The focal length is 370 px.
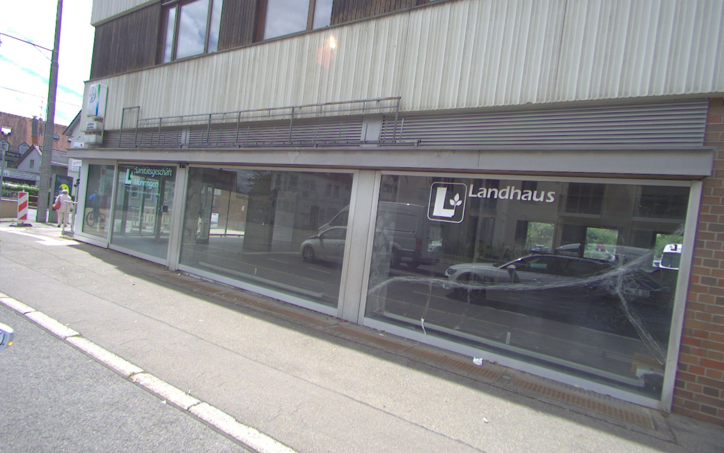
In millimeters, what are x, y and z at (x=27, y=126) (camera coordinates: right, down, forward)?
(-57514, -18123, 63620)

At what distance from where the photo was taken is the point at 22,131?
6246 cm

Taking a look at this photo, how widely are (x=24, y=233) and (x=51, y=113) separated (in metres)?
11.1

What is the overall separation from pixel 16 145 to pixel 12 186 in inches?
1475

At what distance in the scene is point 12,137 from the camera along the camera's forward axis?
60.6m

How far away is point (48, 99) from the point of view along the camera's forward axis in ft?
63.1

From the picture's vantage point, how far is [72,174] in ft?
138

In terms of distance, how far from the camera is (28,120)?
211 feet

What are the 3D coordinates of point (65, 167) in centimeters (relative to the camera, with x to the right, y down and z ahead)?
(-3402, -755, 4249)

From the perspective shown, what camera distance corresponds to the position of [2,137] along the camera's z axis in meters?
59.9

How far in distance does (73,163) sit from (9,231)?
3712 centimetres

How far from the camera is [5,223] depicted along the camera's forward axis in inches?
647

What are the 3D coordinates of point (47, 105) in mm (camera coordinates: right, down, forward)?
(-16348, -6545, 19263)

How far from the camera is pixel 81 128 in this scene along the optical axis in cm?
4163

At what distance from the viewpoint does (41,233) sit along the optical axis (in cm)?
1220
